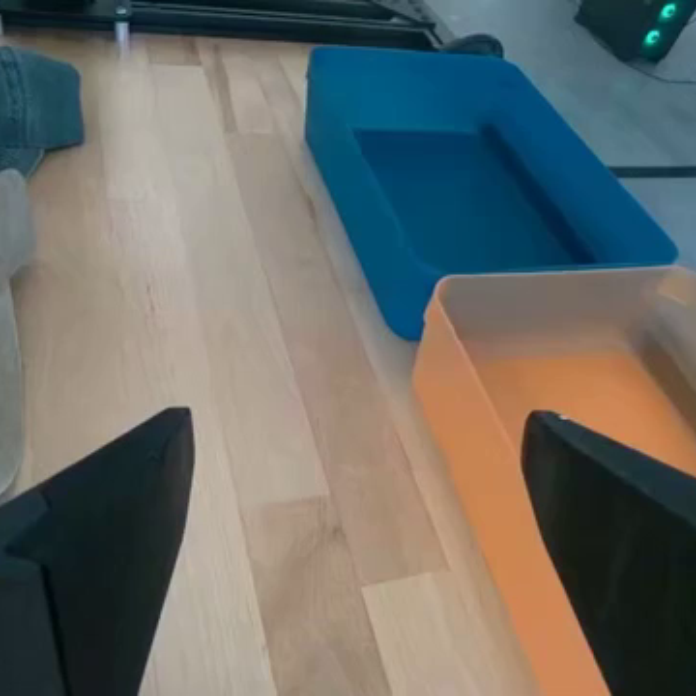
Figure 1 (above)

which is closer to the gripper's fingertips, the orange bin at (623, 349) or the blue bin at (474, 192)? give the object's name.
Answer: orange bin
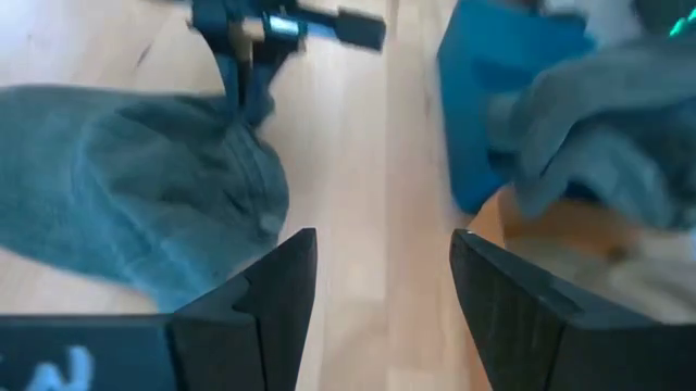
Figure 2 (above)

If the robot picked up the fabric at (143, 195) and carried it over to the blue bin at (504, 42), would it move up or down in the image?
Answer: up
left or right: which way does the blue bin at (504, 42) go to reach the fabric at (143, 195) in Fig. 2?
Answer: left
